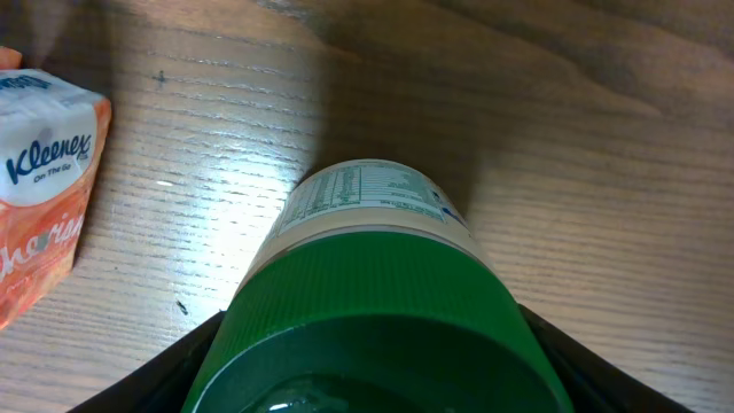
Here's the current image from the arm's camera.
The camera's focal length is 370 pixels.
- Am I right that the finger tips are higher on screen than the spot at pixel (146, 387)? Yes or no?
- Yes.
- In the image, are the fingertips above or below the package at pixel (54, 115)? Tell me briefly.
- The fingertips appear below the package at pixel (54, 115) in the image.
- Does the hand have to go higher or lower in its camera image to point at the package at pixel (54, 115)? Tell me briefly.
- Up from the camera's view.
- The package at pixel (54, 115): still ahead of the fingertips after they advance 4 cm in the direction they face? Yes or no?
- no
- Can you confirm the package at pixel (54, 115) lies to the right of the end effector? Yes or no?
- no
